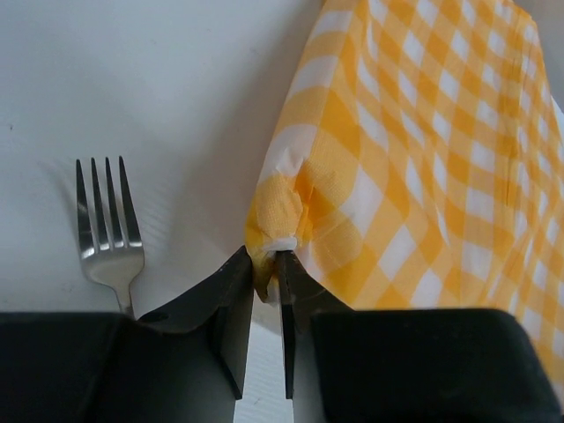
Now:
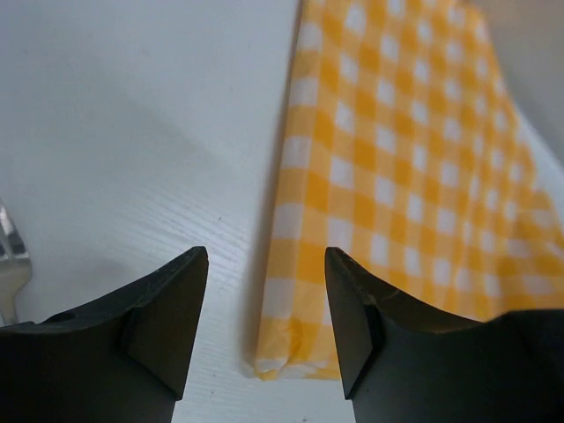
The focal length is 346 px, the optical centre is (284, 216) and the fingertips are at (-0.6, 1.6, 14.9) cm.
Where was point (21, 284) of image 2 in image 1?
[136, 272]
